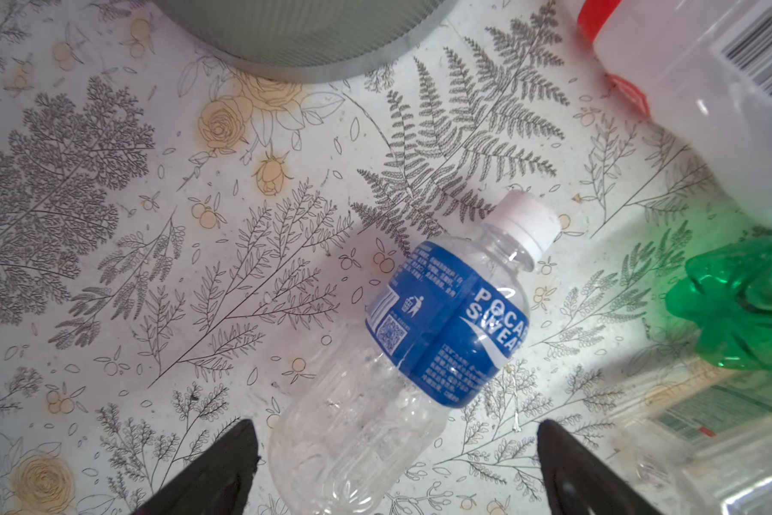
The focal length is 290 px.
Q: As the wrist camera sees it, which direction, left or right, brings the gripper toward contact with the green bottle at (x=727, y=294)?
A: right
Q: Which way, right or left in the image, would the blue-labelled bottle at (x=444, y=329) be shoved if the green bottle at (x=727, y=294) were pushed straight into it?
A: left
